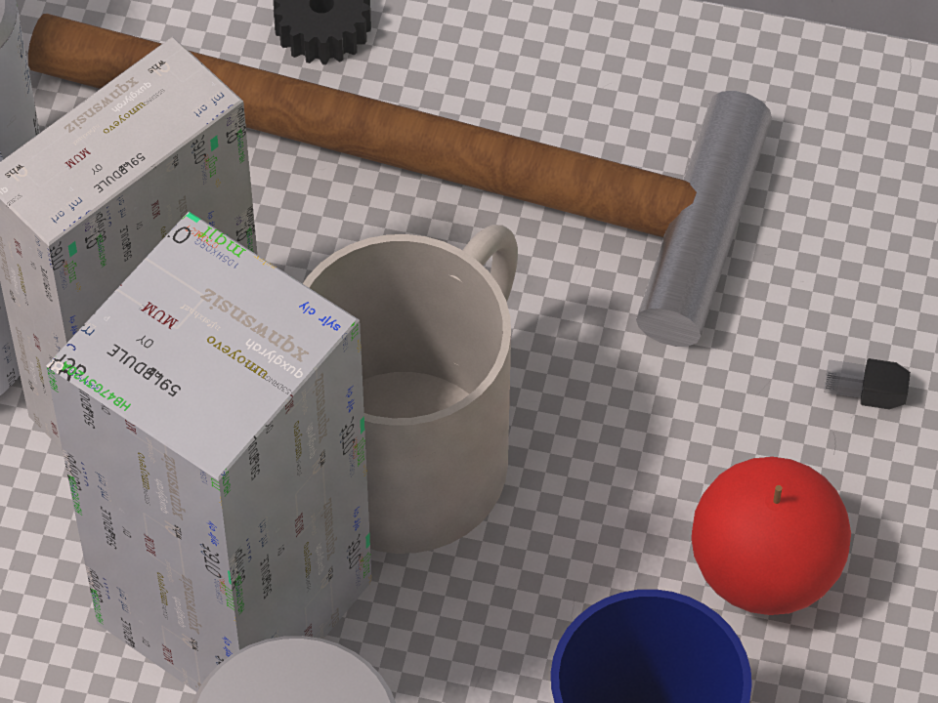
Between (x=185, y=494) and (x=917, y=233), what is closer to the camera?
(x=185, y=494)

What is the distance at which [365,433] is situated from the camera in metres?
1.307

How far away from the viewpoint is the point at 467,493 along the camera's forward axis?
4.467 ft

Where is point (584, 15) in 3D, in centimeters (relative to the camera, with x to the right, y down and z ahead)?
(4.9, -14.3, 151.7)

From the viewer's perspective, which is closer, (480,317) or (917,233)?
(480,317)

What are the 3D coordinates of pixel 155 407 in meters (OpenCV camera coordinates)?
(-0.105, 0.019, 1.191)

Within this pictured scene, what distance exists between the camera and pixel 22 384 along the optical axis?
139.2 cm

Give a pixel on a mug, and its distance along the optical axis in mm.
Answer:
[426, 369], 1419 mm

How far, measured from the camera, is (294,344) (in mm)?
1204

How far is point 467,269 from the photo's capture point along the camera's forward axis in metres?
1.338

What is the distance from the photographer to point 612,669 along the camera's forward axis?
1.318 m

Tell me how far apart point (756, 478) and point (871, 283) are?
143 millimetres

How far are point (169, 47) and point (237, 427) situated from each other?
0.578 feet

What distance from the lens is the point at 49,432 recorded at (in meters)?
1.406

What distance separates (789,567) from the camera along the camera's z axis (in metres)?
1.331

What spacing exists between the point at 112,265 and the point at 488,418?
15.1 cm

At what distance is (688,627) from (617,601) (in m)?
0.030

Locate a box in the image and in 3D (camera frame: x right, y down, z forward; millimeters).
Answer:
(215,454), at (-84, 34, 1182)

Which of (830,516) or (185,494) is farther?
(830,516)
